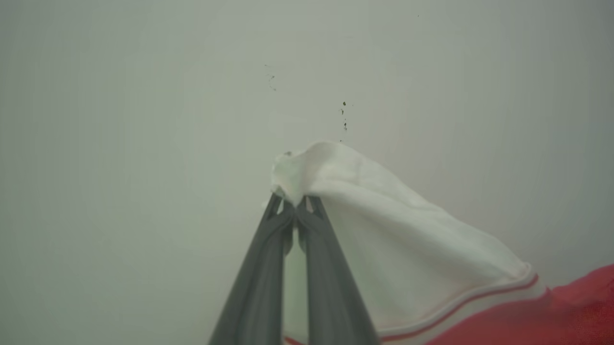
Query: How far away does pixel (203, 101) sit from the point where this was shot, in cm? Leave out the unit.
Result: 43.8
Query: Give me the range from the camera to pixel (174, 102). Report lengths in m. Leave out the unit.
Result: 0.426
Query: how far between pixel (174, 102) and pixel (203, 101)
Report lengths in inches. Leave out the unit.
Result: 1.9
